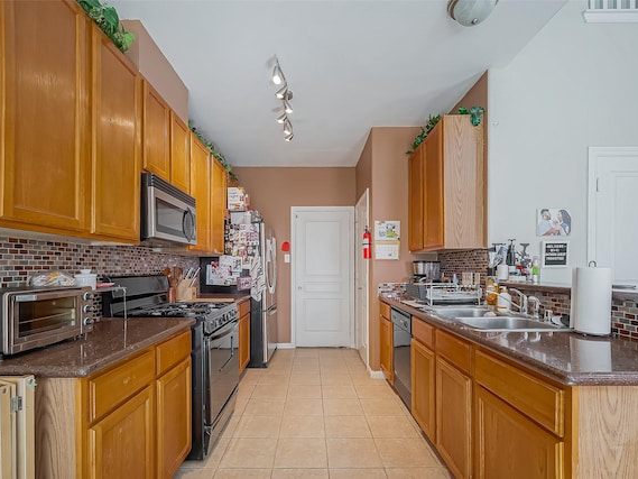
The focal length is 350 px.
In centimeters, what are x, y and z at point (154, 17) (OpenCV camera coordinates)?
(-96, -129, 198)

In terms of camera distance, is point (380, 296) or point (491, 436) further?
point (380, 296)

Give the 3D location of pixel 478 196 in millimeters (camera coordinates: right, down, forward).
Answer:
(1246, -335, 2743)

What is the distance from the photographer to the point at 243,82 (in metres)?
2.71

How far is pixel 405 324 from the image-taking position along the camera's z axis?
109 inches

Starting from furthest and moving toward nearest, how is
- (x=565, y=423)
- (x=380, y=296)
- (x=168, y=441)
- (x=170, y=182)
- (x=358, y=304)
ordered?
(x=358, y=304)
(x=380, y=296)
(x=170, y=182)
(x=168, y=441)
(x=565, y=423)

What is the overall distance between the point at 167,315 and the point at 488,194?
8.09ft

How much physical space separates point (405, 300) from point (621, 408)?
2079 millimetres

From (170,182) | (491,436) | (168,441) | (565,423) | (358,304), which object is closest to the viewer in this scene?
(565,423)

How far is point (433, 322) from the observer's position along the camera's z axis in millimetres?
2177

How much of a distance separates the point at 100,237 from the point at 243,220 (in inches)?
95.4

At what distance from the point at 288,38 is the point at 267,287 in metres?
2.78

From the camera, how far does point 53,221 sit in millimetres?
1317

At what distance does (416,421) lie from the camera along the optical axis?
8.43 ft

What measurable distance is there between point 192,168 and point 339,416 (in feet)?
7.81

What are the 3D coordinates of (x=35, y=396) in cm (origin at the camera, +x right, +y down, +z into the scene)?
(-92, 51, 110)

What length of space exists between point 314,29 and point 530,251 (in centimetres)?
219

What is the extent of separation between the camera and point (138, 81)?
198 cm

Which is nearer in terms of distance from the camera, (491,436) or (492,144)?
(491,436)

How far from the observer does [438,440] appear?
6.89ft

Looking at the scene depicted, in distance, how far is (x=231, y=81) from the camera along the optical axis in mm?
2690

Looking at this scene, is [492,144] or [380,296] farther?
[380,296]

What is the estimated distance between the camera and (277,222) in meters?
5.00
